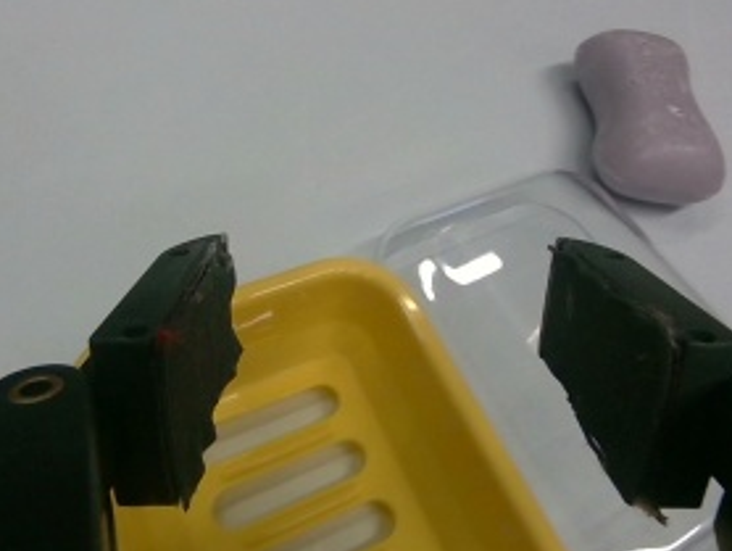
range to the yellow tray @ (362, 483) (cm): 15.6
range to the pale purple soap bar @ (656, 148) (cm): 21.3
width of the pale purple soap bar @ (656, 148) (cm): 4.0
